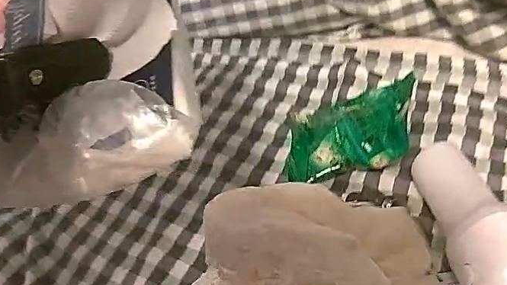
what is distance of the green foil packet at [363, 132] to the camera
Around 261mm.
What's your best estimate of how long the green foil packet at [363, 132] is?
Around 76mm.
